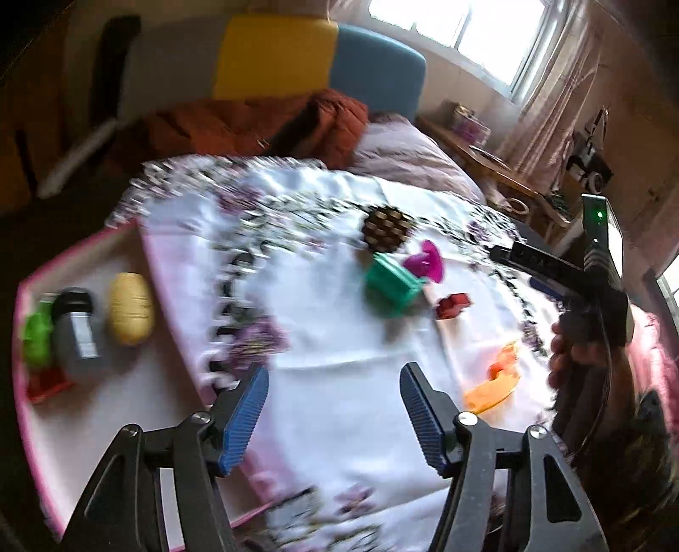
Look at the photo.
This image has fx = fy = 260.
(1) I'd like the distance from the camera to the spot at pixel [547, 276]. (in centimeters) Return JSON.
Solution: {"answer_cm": 16.1}
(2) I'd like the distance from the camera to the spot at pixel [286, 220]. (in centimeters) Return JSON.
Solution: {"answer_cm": 31.4}
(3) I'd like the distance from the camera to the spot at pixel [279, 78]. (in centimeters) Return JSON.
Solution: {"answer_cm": 61.3}
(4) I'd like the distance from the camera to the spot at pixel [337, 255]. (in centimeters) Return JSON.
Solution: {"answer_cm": 30.2}
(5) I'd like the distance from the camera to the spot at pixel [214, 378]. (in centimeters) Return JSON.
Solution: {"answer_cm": 18.7}
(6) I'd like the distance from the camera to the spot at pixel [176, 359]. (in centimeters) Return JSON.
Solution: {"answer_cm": 18.0}
